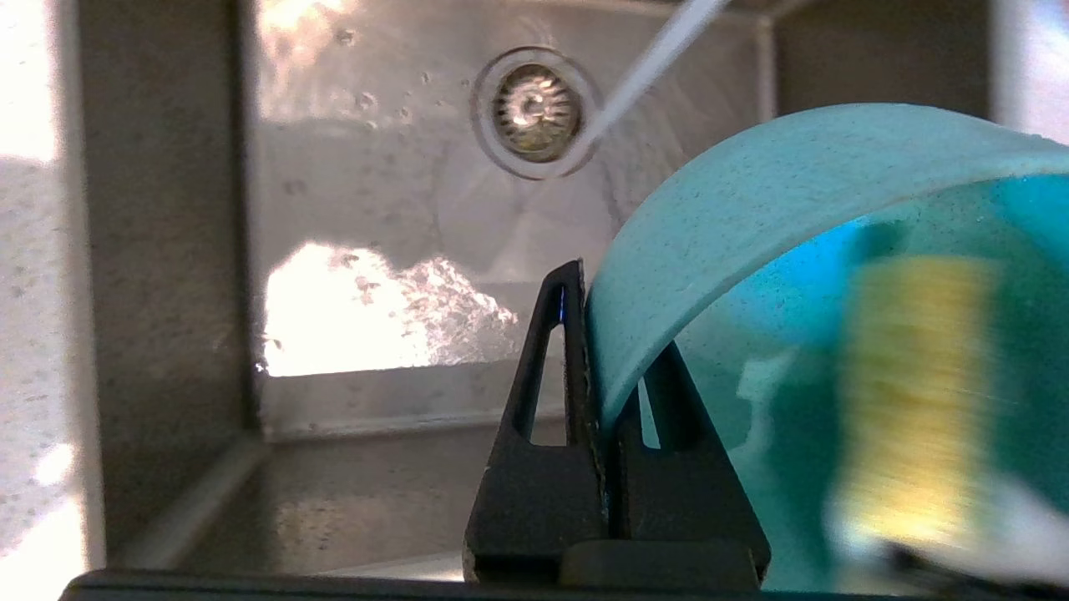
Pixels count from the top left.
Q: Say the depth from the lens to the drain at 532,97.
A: 43.7 cm
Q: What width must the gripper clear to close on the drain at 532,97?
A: 9.1 cm
